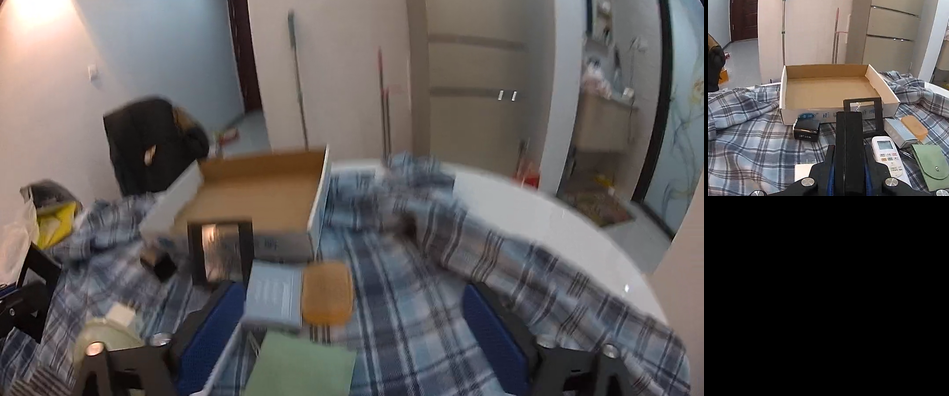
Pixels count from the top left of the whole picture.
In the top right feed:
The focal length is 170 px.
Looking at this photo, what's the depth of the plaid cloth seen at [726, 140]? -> 256 millimetres.
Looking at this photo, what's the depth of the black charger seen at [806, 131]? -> 265 millimetres.
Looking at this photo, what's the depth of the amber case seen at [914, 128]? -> 294 millimetres.
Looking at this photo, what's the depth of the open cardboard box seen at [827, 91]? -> 408 millimetres.
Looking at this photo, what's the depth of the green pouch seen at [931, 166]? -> 218 millimetres.
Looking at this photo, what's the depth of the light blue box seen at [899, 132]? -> 271 millimetres.
